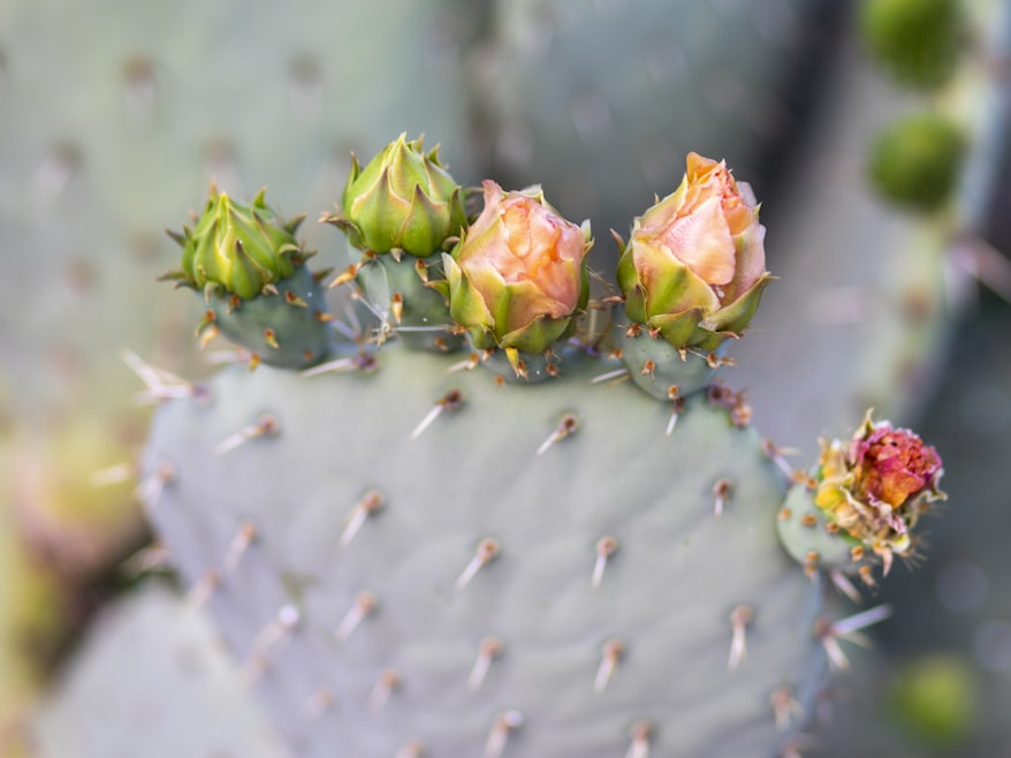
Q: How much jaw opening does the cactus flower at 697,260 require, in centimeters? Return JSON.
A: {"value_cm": 3.1}
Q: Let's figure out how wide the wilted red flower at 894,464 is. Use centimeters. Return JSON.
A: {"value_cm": 1.9}
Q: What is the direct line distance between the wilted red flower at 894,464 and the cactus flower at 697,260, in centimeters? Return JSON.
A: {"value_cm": 6.3}
